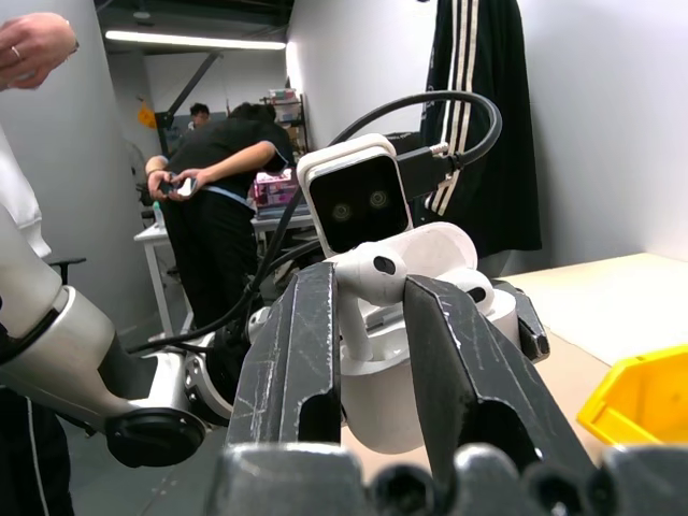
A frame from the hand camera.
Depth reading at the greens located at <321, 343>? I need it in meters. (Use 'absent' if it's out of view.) absent
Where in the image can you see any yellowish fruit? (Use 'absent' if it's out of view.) absent
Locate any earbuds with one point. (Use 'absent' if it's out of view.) <376, 282>
